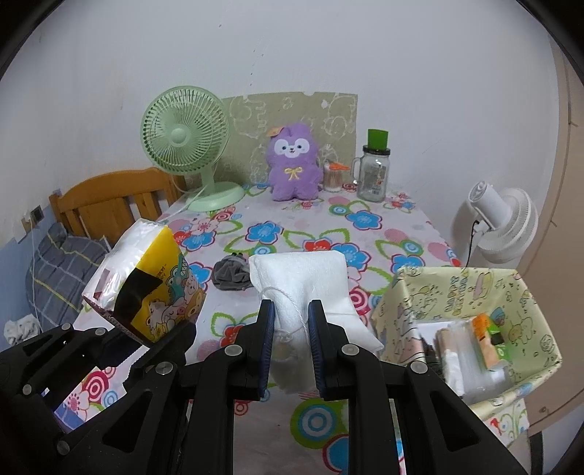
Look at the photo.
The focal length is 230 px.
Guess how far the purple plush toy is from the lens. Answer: about 21.1 inches
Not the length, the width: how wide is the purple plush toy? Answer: about 5.1 inches
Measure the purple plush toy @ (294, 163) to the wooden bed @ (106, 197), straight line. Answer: about 31.3 inches
